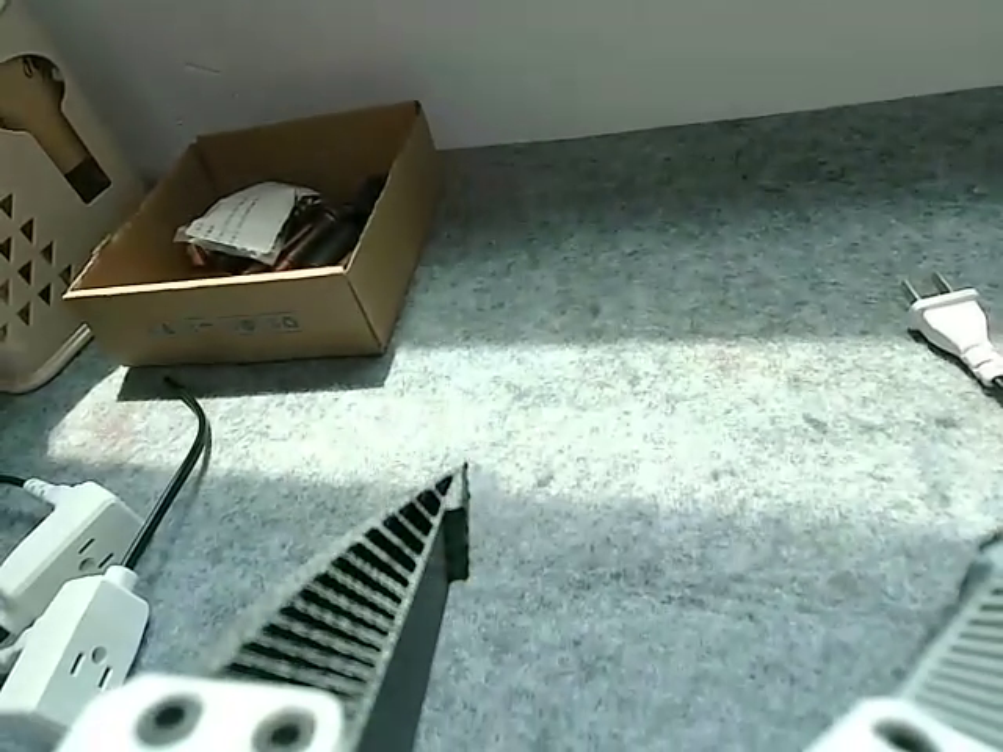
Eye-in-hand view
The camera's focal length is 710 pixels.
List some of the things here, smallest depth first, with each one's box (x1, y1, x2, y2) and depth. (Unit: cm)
1. white power plug: [58, 675, 349, 752]; 7.2 cm
2. white power plug: [0, 566, 149, 743]; 22.8 cm
3. white power plug: [903, 274, 1003, 387]; 25.6 cm
4. white power plug: [0, 479, 143, 647]; 25.9 cm
5. black cable: [122, 378, 210, 570]; 31.2 cm
6. cardboard box: [64, 102, 440, 365]; 32.2 cm
7. beige plastic basket: [0, 0, 141, 393]; 37.9 cm

